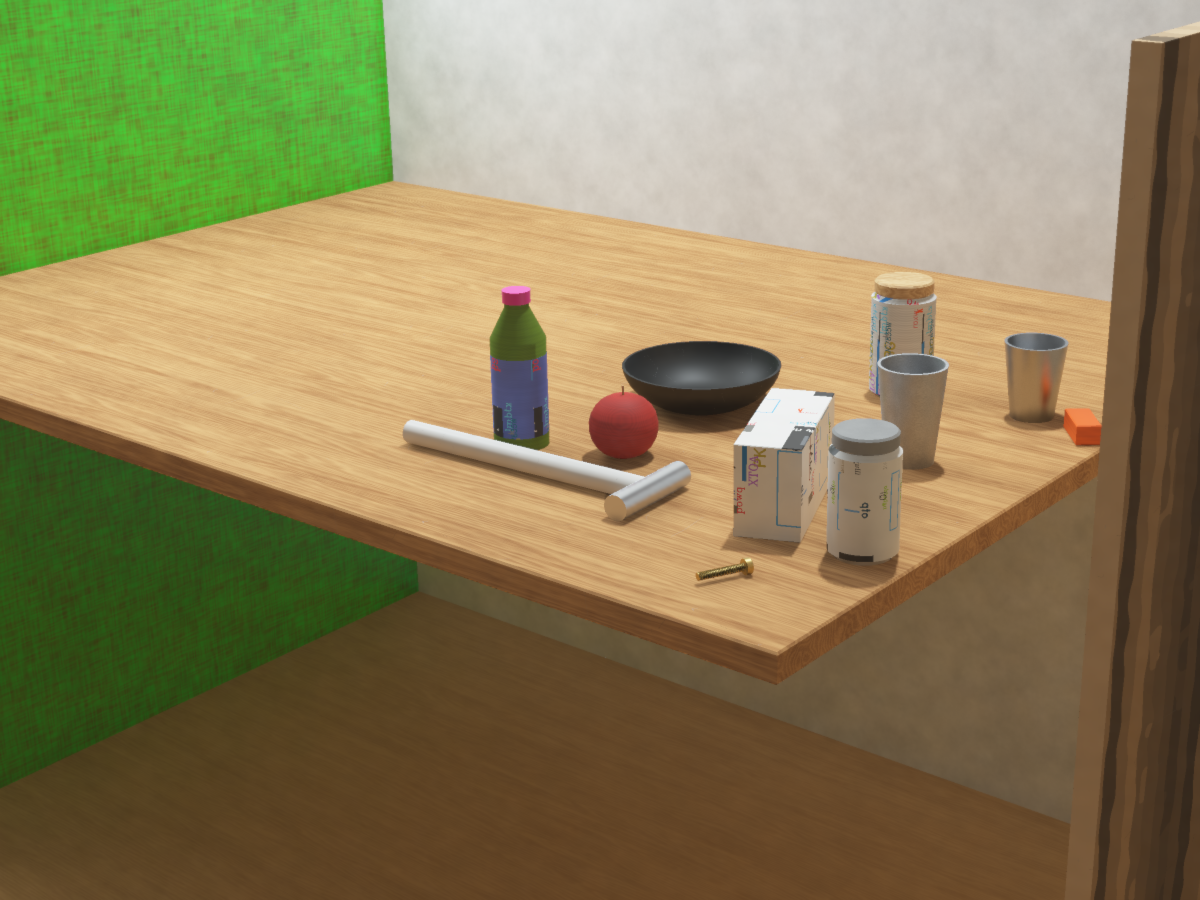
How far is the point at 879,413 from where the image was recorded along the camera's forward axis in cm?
203.2

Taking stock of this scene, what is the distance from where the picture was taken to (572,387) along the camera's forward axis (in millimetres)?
2141

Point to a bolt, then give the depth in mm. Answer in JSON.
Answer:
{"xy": [727, 570], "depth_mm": 1621}

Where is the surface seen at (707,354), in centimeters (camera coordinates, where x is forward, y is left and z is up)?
(213.9, -12.5, 11.1)

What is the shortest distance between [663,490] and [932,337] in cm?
43.9

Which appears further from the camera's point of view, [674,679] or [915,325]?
[674,679]

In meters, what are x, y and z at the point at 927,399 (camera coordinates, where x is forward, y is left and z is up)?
(1.835, -0.327, 0.050)

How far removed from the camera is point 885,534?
5.362 ft

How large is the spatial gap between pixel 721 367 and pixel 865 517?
1.764ft

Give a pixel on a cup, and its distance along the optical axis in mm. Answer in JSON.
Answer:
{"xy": [1034, 375], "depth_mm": 1966}

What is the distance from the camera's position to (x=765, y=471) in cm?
168.4

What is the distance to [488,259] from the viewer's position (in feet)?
8.90

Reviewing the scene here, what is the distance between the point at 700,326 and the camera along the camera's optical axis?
2363 mm

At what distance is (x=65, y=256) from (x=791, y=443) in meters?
1.48

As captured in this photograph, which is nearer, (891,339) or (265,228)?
(891,339)

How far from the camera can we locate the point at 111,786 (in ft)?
9.40

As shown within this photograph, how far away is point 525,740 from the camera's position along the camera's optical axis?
2.98 metres

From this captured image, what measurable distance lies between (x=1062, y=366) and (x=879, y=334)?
20.4 cm

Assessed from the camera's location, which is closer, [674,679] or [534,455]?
[534,455]
